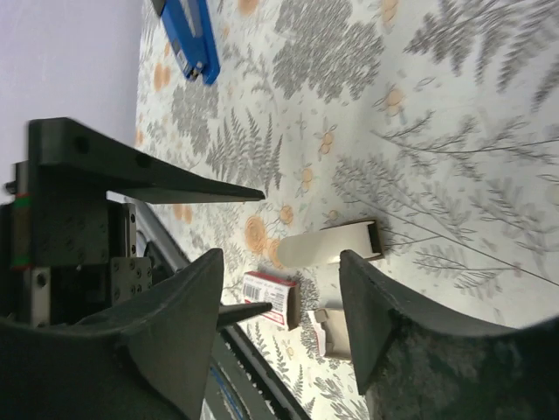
Query: Lateral shift needed to align the end effector with the blue stapler at column 185, row 17? Measure in inches.
Result: left by 4.4
Query: How much approach distance remains between the fingertips and the blue stapler at column 185, row 17? Measure in inches.
Result: 13.3
